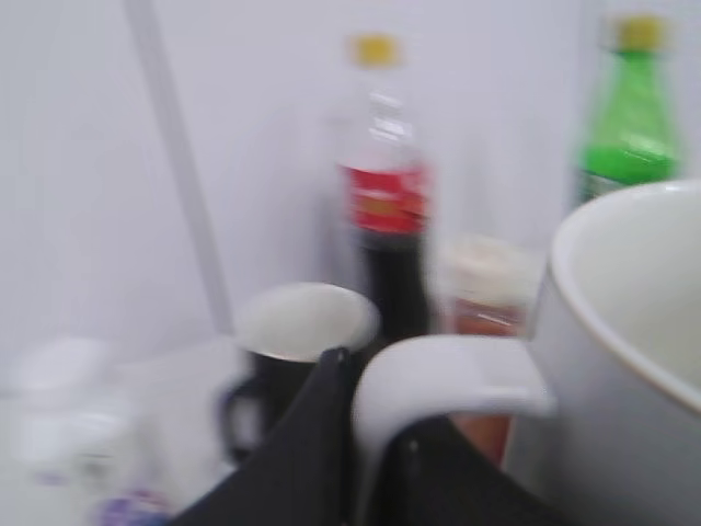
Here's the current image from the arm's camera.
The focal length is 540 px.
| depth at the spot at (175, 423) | 38.0 cm |
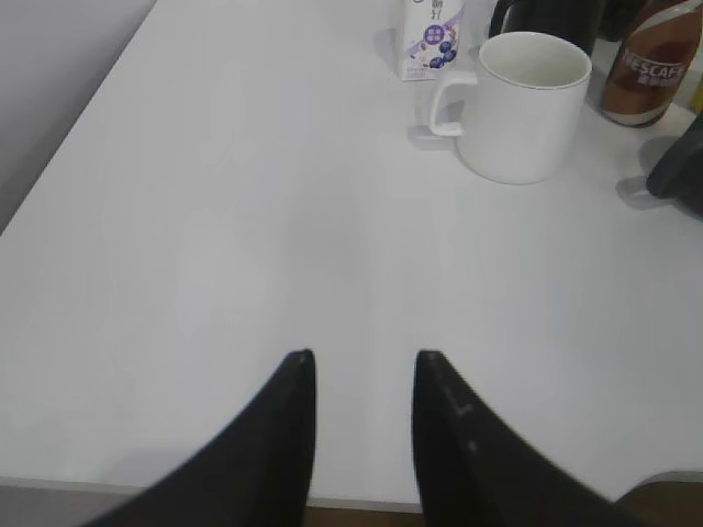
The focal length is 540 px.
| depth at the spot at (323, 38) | 58.8 cm |
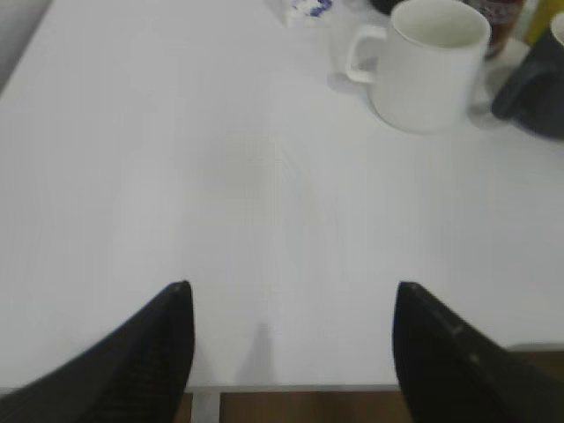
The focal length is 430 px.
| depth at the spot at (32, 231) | 33.6 cm |
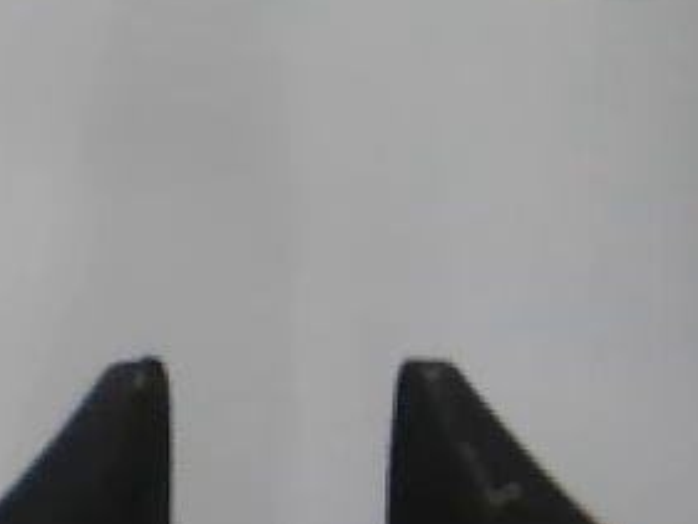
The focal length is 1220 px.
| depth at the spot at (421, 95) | 39.7 cm |
